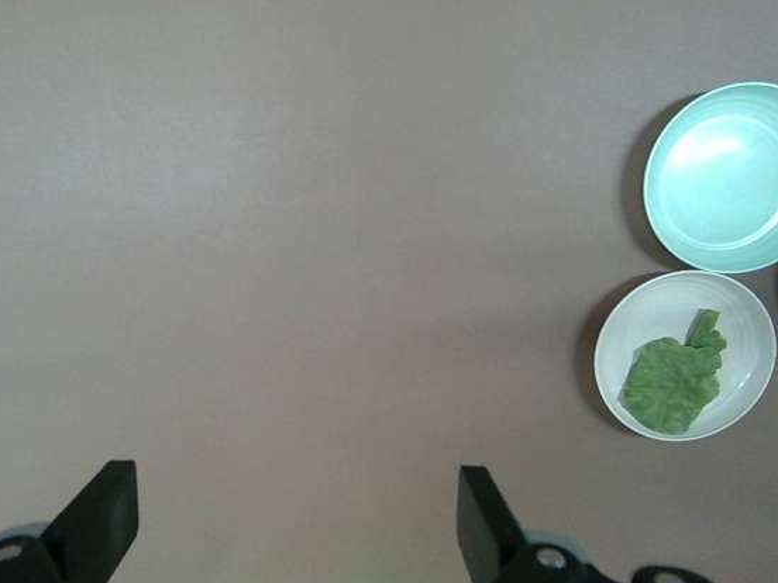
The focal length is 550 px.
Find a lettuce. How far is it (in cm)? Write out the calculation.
Pixel: (674, 376)
Opposite edges: (638, 418), (715, 327)
Span in the image = sqrt((715 - 638)^2 + (418 - 327)^2) = 119 px
Physical span ≈ 13.3 cm
Depth = focal length * physical span / span in the image = 550 * 13.3 / 119 = 61.5 cm
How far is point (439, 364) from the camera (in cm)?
63.9
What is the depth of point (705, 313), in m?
0.608
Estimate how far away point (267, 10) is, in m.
0.579
